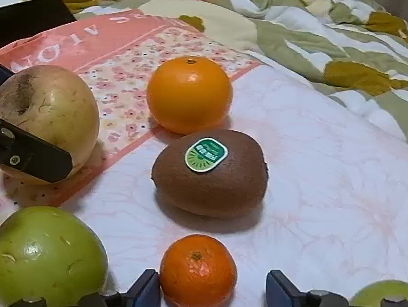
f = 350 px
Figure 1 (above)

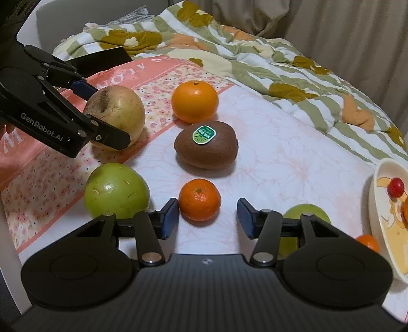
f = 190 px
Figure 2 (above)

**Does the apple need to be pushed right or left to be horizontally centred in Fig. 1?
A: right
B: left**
A: right

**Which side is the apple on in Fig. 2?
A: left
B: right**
A: left

